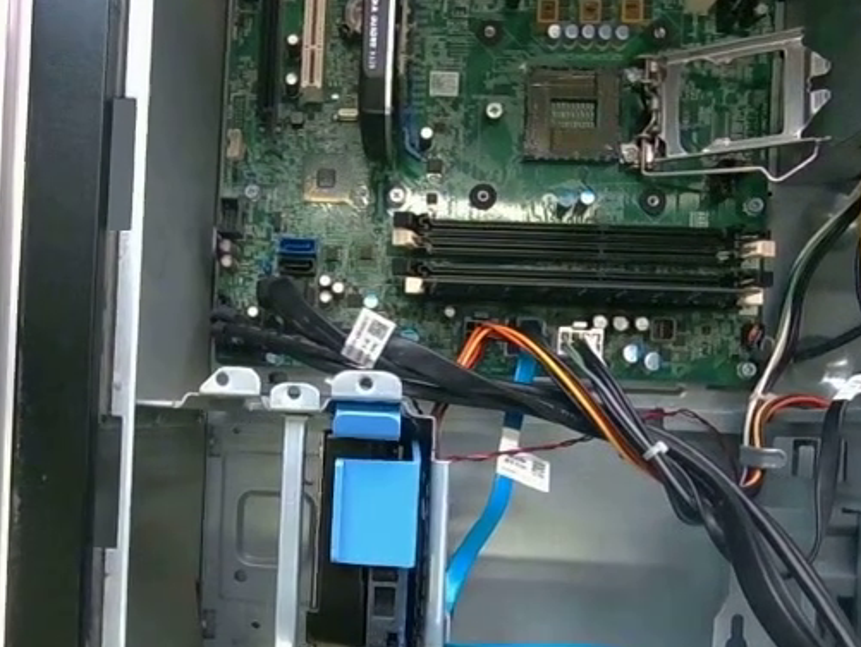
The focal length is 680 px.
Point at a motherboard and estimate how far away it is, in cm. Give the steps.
Pixel: (428, 164)
Edge pixels: (222, 180), (767, 192)
Apparent span = √((767 - 222)² + (192 - 180)²) = 545 px
Actual span ≈ 24.2 cm
Depth = focal length · actual span / apparent span = 680 · 24.2 / 545 = 30.2 cm
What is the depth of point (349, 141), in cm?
31.0
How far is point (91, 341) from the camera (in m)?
0.157
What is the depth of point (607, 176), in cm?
30.2
